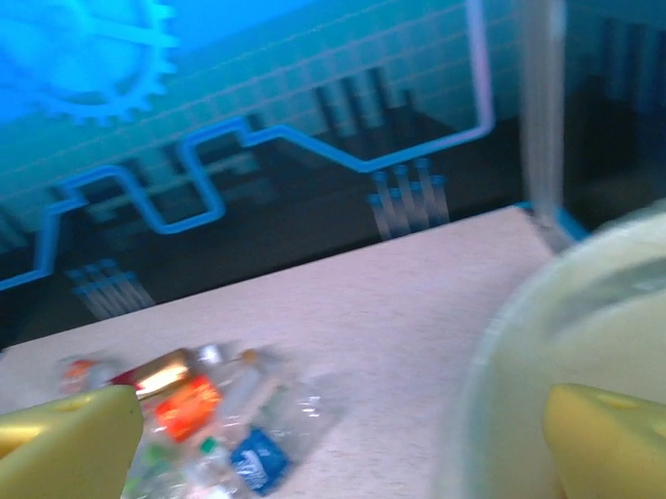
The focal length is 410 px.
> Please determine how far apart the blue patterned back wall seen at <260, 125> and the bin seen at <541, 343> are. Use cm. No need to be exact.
about 54 cm
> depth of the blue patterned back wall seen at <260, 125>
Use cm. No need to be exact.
about 63 cm
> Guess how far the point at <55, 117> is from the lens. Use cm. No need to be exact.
about 62 cm
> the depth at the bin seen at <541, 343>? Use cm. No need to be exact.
about 21 cm
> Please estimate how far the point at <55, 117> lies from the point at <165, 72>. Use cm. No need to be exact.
about 19 cm
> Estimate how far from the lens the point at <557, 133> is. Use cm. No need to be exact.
about 61 cm
